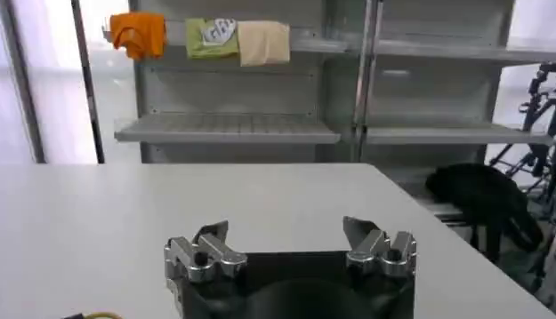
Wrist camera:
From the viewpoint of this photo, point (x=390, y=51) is 111cm away.
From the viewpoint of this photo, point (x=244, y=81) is 150cm away.
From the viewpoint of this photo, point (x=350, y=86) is 115cm away.
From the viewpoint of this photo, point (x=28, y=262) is 34cm away.
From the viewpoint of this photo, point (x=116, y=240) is 38cm away.
